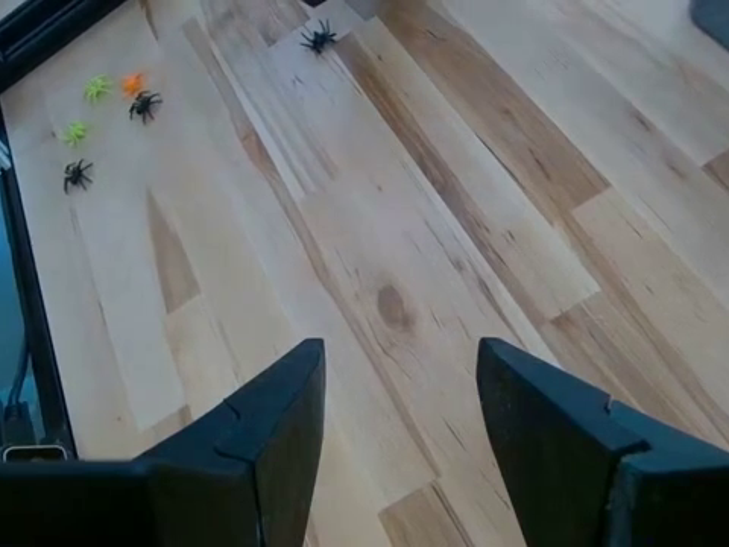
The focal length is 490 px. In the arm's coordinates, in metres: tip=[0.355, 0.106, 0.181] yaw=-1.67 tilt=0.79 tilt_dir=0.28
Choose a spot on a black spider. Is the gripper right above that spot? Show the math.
Black spider: pixel (324, 37)
Where the gripper would land: (497, 418)
Gap right in the picture ≈ -0.112 m
Gap up in the picture ≈ 0.307 m
Picture right, in the arm's axes = (cos(yaw), sin(yaw)) = (cos(-1.67), sin(-1.67)) = (-0.099, -0.995)
Picture up, in the arm's axes = (-sin(yaw), cos(yaw)) = (0.995, -0.099)
Move = gap right × picture right + gap up × picture up = -0.112 × (-0.099, -0.995) + 0.307 × (0.995, -0.099) = (0.317, 0.081) m
Goal = tip + move = (0.355, 0.106) + (0.317, 0.081) = (0.672, 0.187) m
Length of the move = √(0.317² + 0.081²) = 0.327 m
Lined up (within 0.02 m)? 0.327 ≥ 0.02, so no
